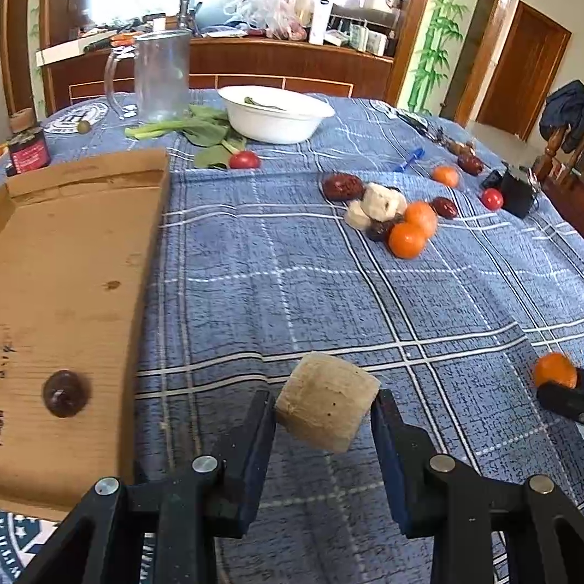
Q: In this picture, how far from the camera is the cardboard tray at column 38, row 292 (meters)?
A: 0.186 meters
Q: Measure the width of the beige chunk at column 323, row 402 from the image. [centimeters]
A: 2.8 centimeters
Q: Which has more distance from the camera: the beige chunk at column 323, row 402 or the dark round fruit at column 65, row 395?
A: the dark round fruit
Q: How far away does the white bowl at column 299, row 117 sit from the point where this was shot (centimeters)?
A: 33.9 centimeters
